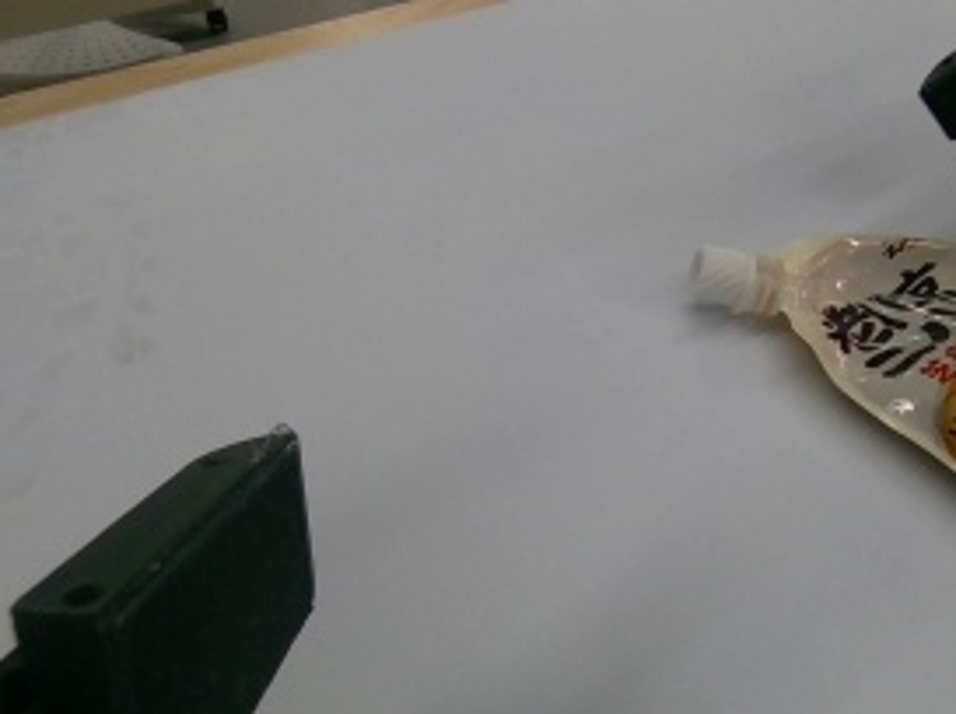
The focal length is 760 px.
Does the packet at (943,344) lie within pixel columns width / 2 to width? yes
If the arm picks up objects in order from the right of the image to the left, which does it grab first, the packet at (943,344) or the white cap at (730,285)? the packet
To slide the white cap at (730,285) to the horizontal centre of the photo, which way should it move, left or right? left
